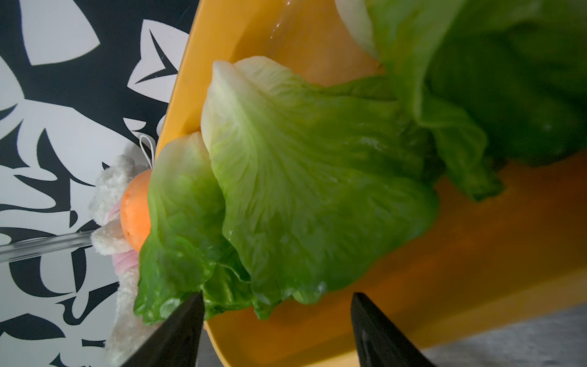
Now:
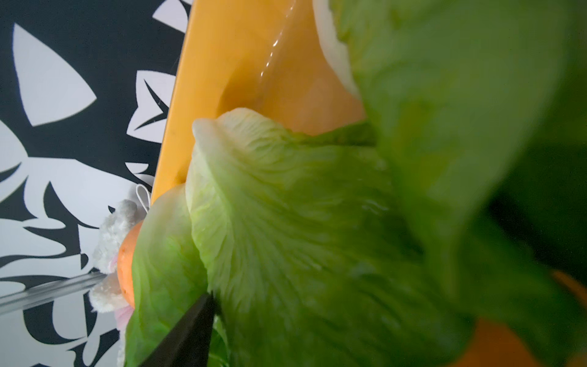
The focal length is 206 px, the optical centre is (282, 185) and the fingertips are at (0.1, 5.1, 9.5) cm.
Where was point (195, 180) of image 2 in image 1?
[213, 120]
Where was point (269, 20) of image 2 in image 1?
out of view
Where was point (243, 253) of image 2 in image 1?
[267, 174]
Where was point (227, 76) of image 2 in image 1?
[241, 29]
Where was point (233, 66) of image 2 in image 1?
[247, 19]
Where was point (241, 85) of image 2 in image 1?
[254, 40]
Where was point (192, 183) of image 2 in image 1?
[209, 123]
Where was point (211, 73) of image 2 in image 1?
[227, 23]
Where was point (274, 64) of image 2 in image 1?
[286, 22]
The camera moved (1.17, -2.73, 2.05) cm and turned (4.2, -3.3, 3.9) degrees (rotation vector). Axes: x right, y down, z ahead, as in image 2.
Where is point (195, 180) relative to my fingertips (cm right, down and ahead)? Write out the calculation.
Same point in image 1: (213, 120)
Lens distortion: small, but non-square pixels can throw off triangulation
Depth by eye ≈ 12.2 cm
Right of the camera = (x - centre x) × depth / focal length = (195 - 282) × 12.2 / 206 = -5.2 cm
Down from the camera = (y - centre y) × depth / focal length = (180 - 185) × 12.2 / 206 = -0.3 cm
Offset = (right, down, depth) - fingertips = (-5.2, -0.3, 12.2) - (0.1, 5.1, 9.5) = (-5.3, -5.4, 2.7) cm
Would the fingertips close on that exact spot? no
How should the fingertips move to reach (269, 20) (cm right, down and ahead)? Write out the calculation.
Same point in image 1: out of view, so can't triangulate
Depth by eye ≈ 15.2 cm
Right of the camera ≈ -1.0 cm
Down from the camera ≈ -11.4 cm
Offset = (right, down, depth) - fingertips = (-1.0, -11.4, 15.2) - (0.1, 5.1, 9.5) = (-1.1, -16.5, 5.7) cm
Would the fingertips close on that exact spot? no
